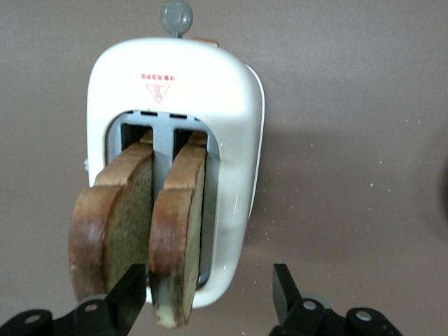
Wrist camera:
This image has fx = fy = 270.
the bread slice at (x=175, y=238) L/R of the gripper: Left
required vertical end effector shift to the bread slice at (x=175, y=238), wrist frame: 1.2 in up
